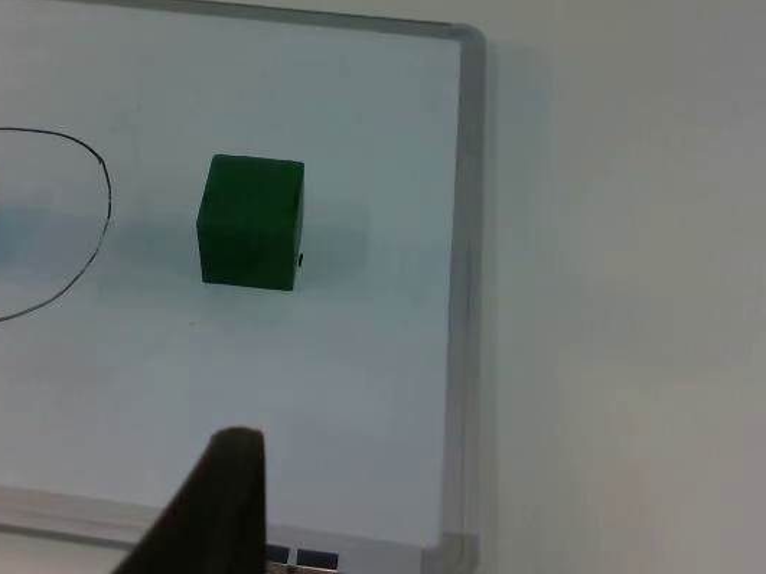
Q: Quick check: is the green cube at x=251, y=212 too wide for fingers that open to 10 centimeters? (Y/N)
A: N.
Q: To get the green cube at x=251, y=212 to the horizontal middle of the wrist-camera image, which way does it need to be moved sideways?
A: right
